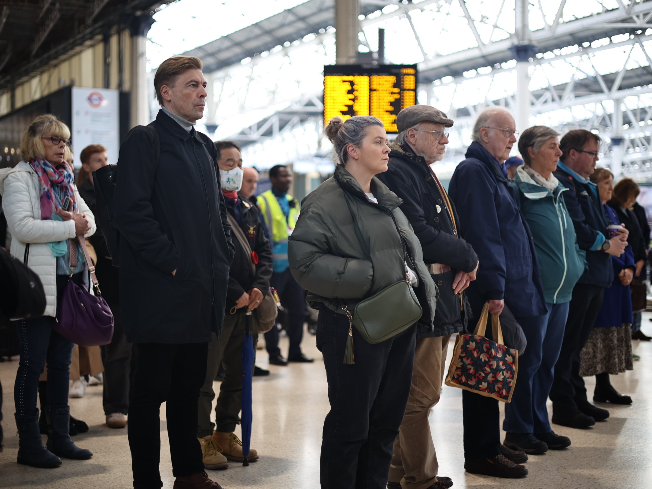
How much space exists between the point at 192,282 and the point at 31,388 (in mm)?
1327

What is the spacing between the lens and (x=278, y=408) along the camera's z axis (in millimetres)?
5006

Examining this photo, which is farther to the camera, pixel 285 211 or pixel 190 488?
pixel 285 211

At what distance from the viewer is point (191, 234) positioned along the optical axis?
2824mm

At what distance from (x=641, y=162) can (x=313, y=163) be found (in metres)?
26.0

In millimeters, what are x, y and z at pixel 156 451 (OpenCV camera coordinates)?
(-669, 814, 2814)

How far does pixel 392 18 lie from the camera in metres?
16.3

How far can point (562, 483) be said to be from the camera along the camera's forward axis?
341 cm

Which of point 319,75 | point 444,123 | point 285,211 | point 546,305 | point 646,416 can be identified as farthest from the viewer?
point 319,75

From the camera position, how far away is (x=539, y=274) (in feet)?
12.7

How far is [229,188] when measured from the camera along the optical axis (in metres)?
3.91

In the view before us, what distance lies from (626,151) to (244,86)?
1921 cm

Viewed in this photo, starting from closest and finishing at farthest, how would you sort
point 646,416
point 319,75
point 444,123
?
point 444,123 → point 646,416 → point 319,75

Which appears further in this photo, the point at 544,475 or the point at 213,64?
the point at 213,64

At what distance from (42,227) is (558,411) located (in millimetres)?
3352

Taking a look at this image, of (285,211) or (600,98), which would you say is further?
(600,98)

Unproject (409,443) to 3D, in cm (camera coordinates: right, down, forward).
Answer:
(37, 87, 317)

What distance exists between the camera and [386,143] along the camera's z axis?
2829mm

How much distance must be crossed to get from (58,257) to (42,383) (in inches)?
33.8

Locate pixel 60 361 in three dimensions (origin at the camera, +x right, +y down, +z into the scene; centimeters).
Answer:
(-138, 61, 370)

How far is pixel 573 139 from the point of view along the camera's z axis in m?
4.76

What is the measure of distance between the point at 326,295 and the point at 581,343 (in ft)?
9.20

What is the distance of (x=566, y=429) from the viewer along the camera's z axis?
14.9 feet
